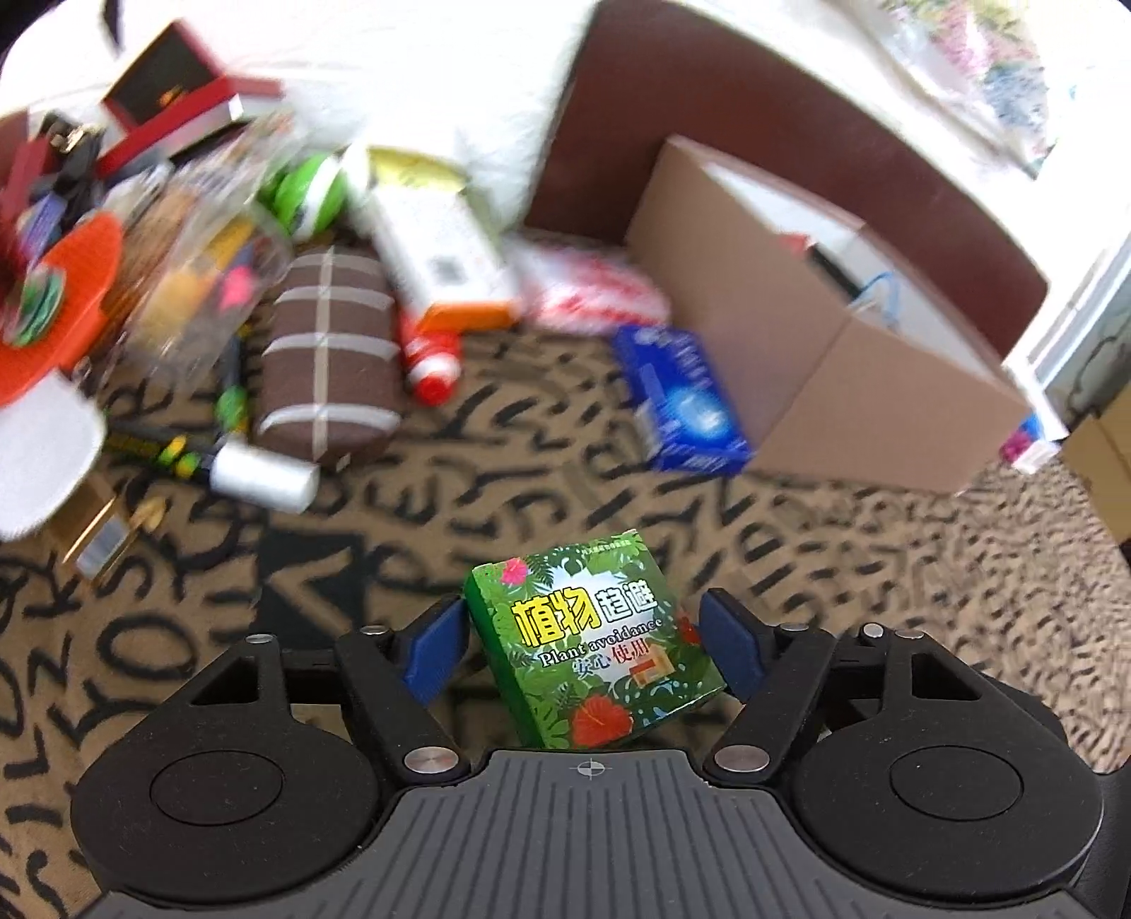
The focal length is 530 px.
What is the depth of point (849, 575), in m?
0.275
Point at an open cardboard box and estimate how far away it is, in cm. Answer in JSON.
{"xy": [834, 331], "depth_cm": 23.1}
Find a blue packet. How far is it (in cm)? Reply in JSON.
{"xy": [682, 404], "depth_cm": 29.3}
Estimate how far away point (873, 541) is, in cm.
30.4
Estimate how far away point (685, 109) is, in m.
0.382
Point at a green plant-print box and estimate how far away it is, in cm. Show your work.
Location: (596, 639)
Endpoints: (494, 679), (676, 603)
Size in pixels = √((676 - 494)² + (679 - 603)²) = 197 px
Physical size ≈ 5.3 cm
Distance from the camera = focal length · physical size / size in pixels = 530 · 5.3 / 197 = 14.3 cm
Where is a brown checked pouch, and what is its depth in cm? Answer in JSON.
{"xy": [328, 357], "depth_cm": 19.5}
